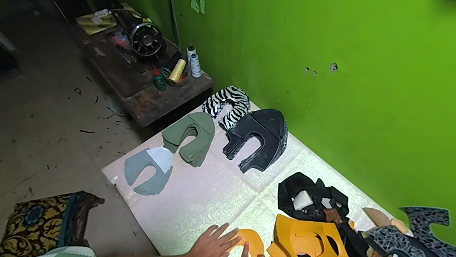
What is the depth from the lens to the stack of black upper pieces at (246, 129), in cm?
71.7
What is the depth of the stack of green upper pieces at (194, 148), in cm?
72.9
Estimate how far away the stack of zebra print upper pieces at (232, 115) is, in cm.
81.3
